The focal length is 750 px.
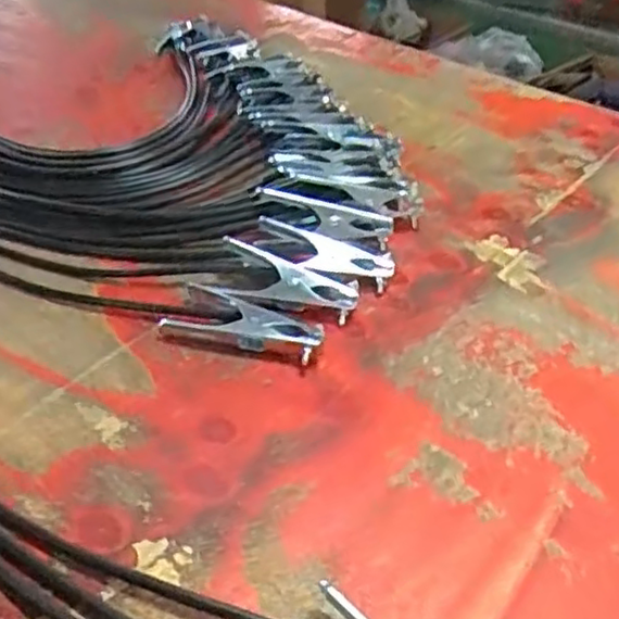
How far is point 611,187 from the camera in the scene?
34.52 inches

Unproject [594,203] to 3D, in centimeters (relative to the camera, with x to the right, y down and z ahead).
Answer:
(31.1, -11.6, 85.2)

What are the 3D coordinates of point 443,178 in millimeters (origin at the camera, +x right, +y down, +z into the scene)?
(155, -153, 893)

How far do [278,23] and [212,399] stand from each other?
2.882 feet

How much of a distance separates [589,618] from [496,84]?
2.721ft

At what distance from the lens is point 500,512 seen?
1.734ft

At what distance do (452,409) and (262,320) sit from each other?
0.568 ft

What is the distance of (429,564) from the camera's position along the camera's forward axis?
1.619 feet

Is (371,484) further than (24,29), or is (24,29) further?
(24,29)

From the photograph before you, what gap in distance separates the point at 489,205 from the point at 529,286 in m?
0.15

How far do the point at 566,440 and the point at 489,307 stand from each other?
0.16 m

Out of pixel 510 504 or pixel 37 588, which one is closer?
pixel 37 588

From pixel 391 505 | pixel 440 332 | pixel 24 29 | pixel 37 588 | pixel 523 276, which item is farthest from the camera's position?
pixel 24 29

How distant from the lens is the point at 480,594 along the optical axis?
478 mm

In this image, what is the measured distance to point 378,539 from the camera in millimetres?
506

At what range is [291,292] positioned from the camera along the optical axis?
0.68 m

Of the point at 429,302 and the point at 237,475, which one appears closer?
the point at 237,475

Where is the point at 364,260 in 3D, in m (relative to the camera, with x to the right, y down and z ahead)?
(0.052, -0.047, 0.722)

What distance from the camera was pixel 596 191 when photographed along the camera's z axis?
871 mm

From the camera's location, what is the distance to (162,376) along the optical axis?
60.7 cm

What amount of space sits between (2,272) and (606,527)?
1.838ft

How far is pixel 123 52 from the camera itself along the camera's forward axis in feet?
3.69

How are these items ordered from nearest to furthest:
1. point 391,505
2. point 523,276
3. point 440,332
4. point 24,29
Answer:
1. point 391,505
2. point 440,332
3. point 523,276
4. point 24,29
